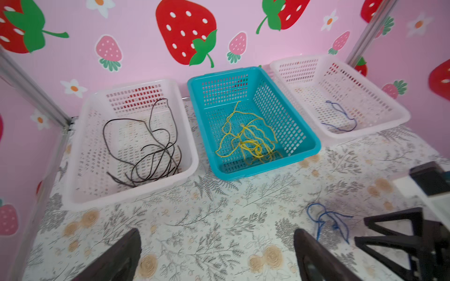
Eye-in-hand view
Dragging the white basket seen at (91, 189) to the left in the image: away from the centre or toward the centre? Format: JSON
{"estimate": "away from the centre"}
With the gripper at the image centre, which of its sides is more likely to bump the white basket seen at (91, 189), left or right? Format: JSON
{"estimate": "left"}
